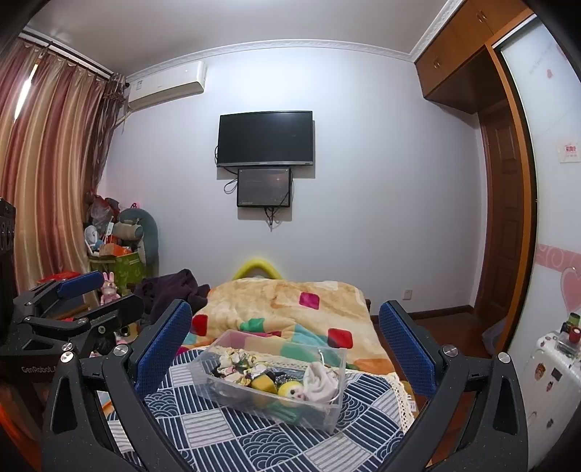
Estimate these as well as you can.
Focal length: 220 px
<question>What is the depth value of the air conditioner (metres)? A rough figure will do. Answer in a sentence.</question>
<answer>The distance from the camera to the air conditioner comes out to 1.5 m.</answer>
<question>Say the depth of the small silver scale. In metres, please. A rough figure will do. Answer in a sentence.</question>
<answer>I'd need a view that shows the small silver scale, and this one doesn't.</answer>
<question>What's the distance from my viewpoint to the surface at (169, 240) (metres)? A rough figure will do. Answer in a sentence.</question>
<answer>Measured from the camera, the surface at (169, 240) is 1.8 m away.</answer>
